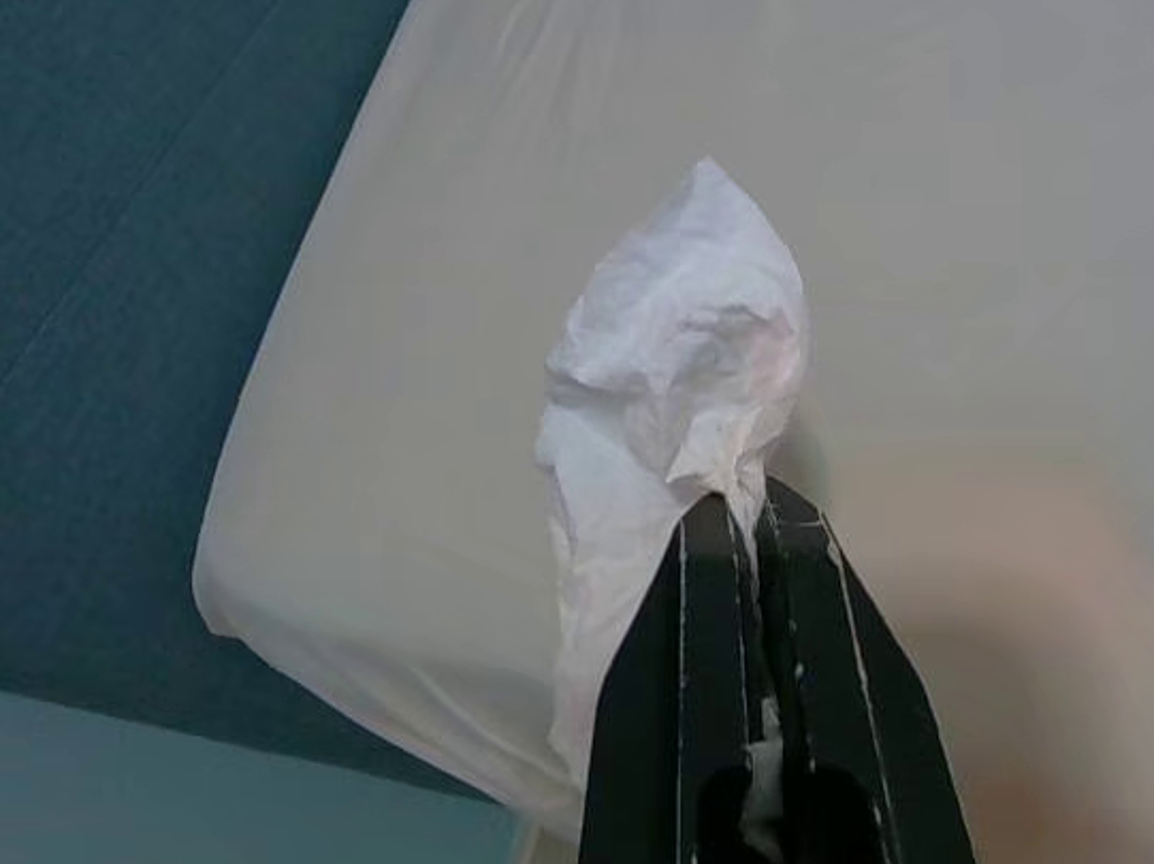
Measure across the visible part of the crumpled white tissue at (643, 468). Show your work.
Real size ~ 8.4 cm
Edge pixels: (554, 747), (734, 184)
Size in pixels = sqrt((734 - 554)**2 + (747 - 184)**2) = 591 px
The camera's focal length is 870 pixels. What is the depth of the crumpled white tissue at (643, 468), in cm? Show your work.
Depth = focal length * real size / size in pixels = 870 * 8.4 / 591 = 12.4 cm
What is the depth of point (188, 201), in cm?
32.0
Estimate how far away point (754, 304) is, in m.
0.116
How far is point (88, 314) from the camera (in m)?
0.291
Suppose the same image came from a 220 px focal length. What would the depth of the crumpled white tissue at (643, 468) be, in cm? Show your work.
Depth = focal length * real size / size in pixels = 220 * 8.4 / 591 = 3.1 cm
